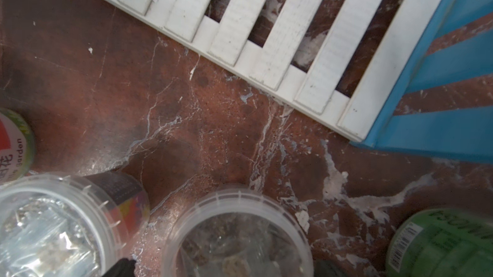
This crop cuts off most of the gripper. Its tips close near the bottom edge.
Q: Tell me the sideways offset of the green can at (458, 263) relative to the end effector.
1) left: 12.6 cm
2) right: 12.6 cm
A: 2
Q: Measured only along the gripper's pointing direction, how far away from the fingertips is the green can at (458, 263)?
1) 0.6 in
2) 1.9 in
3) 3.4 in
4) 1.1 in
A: 1
